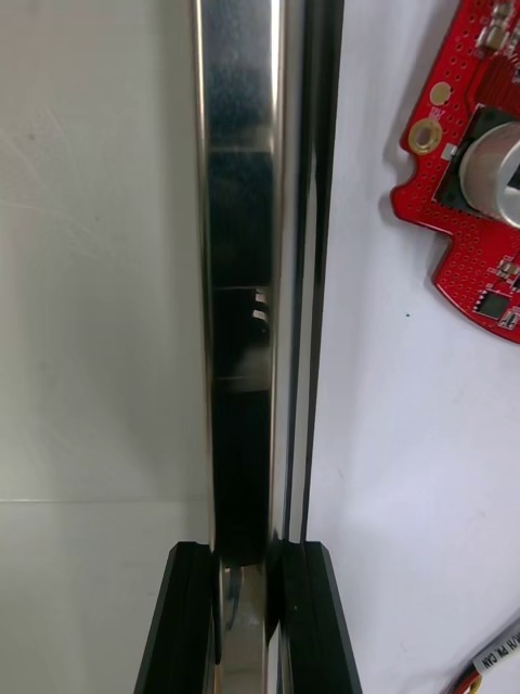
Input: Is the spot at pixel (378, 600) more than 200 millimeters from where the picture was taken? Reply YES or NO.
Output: NO
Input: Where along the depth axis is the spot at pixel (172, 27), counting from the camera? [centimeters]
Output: 7.6 centimeters
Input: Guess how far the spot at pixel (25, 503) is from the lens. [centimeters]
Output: 11.5 centimeters
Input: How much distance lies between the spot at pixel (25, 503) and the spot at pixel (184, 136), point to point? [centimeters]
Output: 10.2 centimeters
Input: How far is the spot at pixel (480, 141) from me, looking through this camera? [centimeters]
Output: 8.0 centimeters
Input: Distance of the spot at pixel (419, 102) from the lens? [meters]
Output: 0.079 meters
